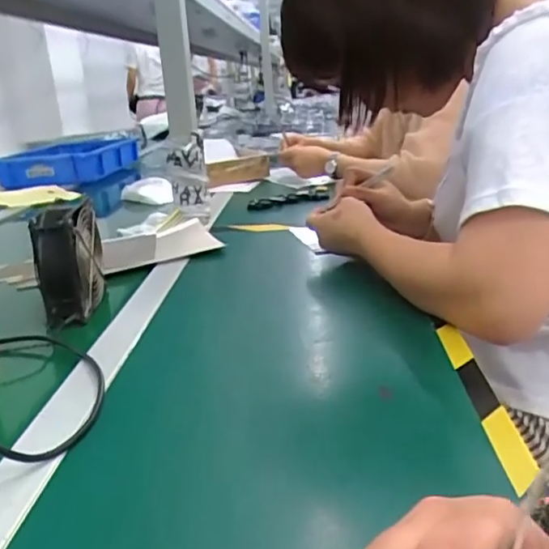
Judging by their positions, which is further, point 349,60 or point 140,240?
point 140,240

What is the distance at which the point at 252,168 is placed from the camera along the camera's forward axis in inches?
57.05

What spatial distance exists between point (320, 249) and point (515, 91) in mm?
346

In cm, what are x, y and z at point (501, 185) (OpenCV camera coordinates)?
(19.9, -7.8, 50.9)

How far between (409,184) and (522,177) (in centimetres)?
70.9

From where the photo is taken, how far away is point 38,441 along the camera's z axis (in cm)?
43.8

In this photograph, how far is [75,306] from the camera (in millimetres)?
647

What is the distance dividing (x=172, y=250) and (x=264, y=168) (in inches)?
23.62

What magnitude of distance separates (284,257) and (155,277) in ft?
0.600

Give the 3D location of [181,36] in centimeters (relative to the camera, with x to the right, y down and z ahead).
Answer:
(-14.4, -37.0, 90.3)

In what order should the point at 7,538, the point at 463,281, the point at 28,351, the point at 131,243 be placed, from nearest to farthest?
the point at 7,538
the point at 463,281
the point at 28,351
the point at 131,243

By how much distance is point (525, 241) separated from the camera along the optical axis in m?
0.487

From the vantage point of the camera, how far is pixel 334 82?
74.3 centimetres

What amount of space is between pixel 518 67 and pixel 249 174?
38.48 inches

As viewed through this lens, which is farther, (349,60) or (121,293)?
(121,293)

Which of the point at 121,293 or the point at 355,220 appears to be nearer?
the point at 355,220

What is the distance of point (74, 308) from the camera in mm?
649

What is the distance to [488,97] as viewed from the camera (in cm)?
56.1

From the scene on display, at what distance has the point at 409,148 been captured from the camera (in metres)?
1.247

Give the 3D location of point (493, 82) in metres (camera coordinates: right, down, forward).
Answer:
(0.211, -0.185, 0.560)

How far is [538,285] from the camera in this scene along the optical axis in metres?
0.501

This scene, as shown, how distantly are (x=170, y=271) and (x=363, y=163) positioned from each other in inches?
25.74

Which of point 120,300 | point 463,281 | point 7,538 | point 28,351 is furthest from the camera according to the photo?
point 120,300
